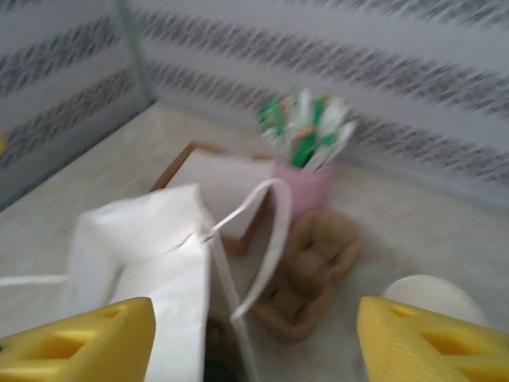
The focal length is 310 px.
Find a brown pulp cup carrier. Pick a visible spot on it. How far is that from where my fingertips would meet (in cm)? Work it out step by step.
Where the fingertips would meet: at (256, 312), depth ~ 9.3 cm
Brown pulp cup carrier: at (324, 246), depth ~ 52.3 cm
Forward = object depth - fingertip depth = 52.3 - 9.3 = 43.0 cm
Right of the fingertips ~ 11.5 cm
Down from the fingertips ~ 5.1 cm
Distance = sqrt(forward**2 + right**2 + down**2) = sqrt(43.0**2 + 11.5**2 + 5.1**2) = 44.8 cm
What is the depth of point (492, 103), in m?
0.527
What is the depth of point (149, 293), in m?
0.279
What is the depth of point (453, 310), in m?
0.302
